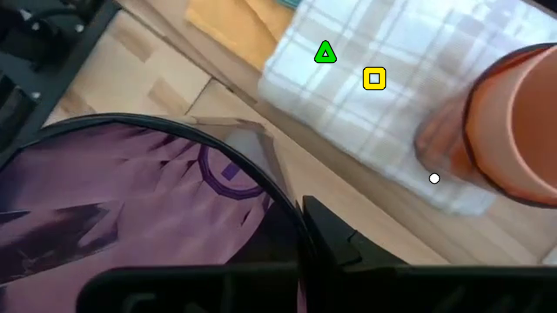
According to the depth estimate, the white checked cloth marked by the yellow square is 10.4 inches from the camera.
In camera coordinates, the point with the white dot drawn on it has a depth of 10.2 inches.
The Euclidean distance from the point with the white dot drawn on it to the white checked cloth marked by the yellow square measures 4.3 inches.
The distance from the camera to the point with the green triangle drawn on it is 10.7 inches.
